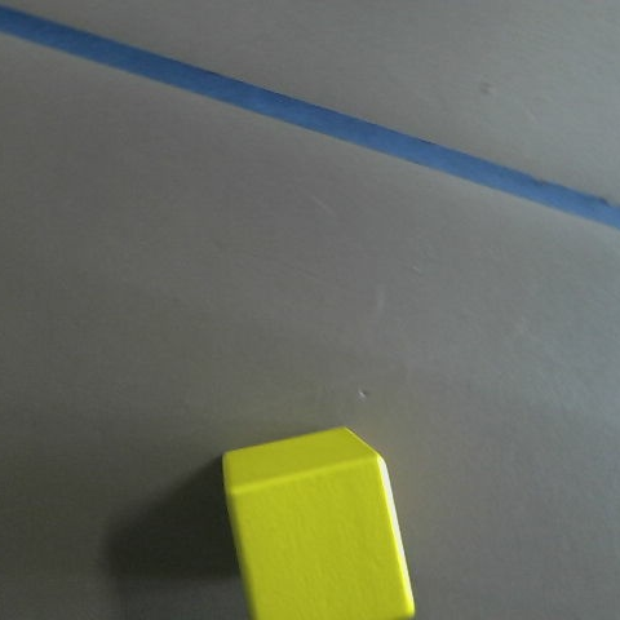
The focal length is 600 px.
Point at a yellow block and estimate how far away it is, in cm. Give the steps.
Location: (309, 496)
Endpoints: (238, 550), (396, 518)
Size in the image = sqrt((396 - 238)^2 + (550 - 518)^2) = 161 px
Actual size ≈ 4.9 cm
Distance from the camera = focal length * actual size / size in the image = 600 * 4.9 / 161 = 18.3 cm
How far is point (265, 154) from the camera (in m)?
0.229
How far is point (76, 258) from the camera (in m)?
0.221
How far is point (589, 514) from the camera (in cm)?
23.9
